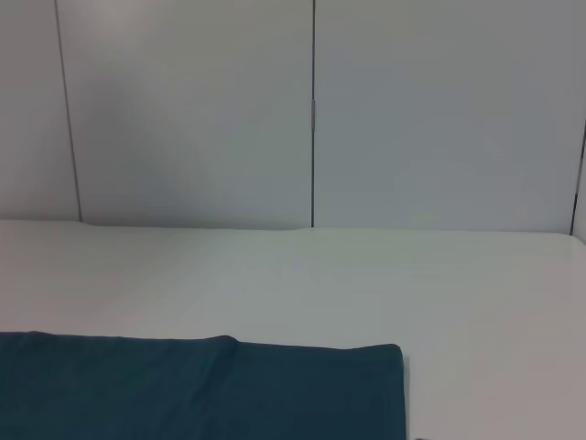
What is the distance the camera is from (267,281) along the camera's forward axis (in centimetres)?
67.5

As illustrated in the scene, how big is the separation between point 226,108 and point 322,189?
0.190 meters

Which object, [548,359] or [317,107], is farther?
[317,107]

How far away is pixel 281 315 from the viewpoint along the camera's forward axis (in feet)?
1.916

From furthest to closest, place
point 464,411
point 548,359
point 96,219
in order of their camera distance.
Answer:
1. point 96,219
2. point 548,359
3. point 464,411

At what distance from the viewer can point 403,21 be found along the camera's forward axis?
76.8 cm

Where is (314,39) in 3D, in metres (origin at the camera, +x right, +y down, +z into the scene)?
(0.023, -0.257, 0.788)

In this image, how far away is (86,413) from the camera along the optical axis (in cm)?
42.3

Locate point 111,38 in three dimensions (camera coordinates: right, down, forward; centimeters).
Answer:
(-27.5, -27.0, 82.5)

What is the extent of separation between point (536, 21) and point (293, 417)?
62.6 cm

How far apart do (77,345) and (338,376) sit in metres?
0.248

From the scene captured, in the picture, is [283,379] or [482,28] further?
[482,28]

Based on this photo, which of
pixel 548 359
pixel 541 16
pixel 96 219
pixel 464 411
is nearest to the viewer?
pixel 464 411

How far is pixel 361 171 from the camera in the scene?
843 mm

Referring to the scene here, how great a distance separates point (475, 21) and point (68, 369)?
0.654 meters

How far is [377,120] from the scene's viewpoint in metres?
0.816

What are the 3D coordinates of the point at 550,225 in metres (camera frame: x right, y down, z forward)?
(0.382, 0.007, 0.848)

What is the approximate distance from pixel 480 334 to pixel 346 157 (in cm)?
37.4

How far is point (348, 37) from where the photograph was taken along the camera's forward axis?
78.3 centimetres

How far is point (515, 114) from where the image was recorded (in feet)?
2.609

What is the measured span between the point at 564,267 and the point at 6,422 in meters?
0.647

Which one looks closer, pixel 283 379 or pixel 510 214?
pixel 283 379

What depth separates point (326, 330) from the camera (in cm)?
55.1
